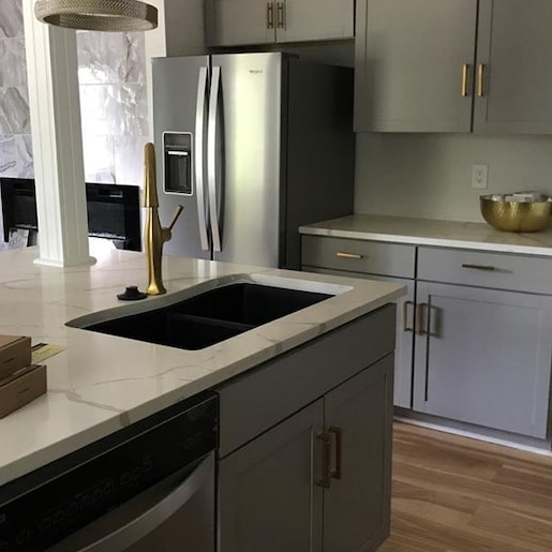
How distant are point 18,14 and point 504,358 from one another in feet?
11.2

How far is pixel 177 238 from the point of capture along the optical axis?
12.6 feet

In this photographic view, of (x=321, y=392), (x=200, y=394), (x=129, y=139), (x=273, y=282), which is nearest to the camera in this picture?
(x=200, y=394)

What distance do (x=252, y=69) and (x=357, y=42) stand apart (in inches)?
21.2

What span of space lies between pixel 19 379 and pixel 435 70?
2.64 meters

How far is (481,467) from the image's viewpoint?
3.10 m

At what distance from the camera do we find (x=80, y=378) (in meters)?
1.42

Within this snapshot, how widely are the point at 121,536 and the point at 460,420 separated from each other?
7.87 ft

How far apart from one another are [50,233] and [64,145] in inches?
11.4

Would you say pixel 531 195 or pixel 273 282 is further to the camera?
pixel 531 195

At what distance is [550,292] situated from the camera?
9.97ft

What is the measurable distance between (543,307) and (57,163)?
6.46 ft

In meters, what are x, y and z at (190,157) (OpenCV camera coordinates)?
(-0.42, -0.59, 3.70)

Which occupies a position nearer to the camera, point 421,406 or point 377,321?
point 377,321

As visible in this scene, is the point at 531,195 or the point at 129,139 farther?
the point at 129,139

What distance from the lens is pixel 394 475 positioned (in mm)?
3036

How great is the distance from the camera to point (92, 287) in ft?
7.14

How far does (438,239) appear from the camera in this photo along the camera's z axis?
3.23 meters

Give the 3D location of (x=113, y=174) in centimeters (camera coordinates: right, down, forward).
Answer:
(-92, -58, 425)

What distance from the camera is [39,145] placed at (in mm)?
2442

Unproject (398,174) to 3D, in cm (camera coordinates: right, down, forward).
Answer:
(63, -53, 390)

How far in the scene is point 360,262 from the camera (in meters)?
3.46

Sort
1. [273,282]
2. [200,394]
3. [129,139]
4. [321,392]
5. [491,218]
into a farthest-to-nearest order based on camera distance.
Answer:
[129,139], [491,218], [273,282], [321,392], [200,394]
